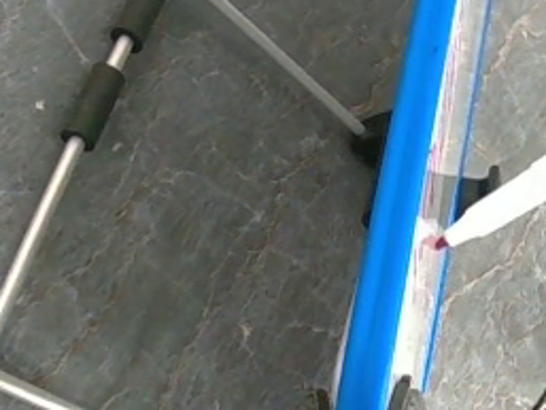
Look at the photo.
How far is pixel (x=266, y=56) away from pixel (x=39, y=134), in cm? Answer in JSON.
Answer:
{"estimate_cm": 9.9}
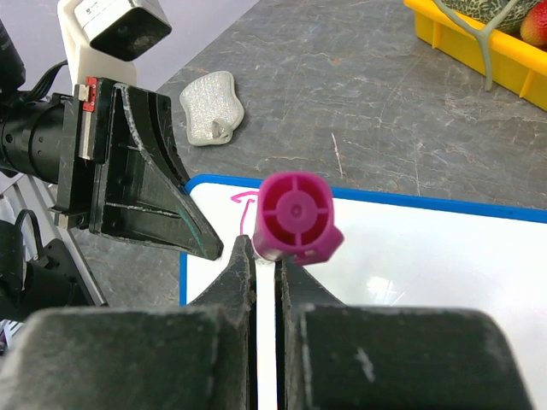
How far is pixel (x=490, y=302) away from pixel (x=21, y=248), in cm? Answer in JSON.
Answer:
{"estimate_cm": 40.9}
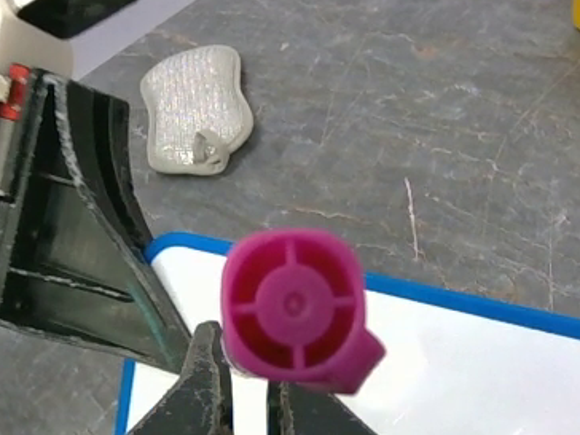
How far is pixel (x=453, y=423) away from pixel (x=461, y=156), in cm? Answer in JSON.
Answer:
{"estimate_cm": 26.9}
